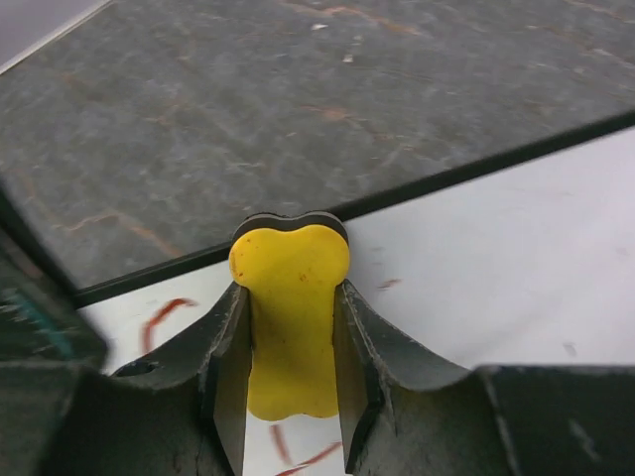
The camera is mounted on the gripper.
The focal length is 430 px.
(1) Find the distance between the whiteboard seen at x=574, y=247 and the camera.
Solution: About 16.2 centimetres.
(2) I want to know how far the yellow eraser seen at x=289, y=263 is from the whiteboard seen at x=574, y=247.
Solution: About 10.8 centimetres.
(3) Which is closest to the camera between the yellow eraser seen at x=289, y=263 and point x=73, y=145?
Solution: The yellow eraser seen at x=289, y=263.
(4) Straight-line distance, point x=401, y=129 to point x=340, y=129?
Solution: About 4.7 centimetres.
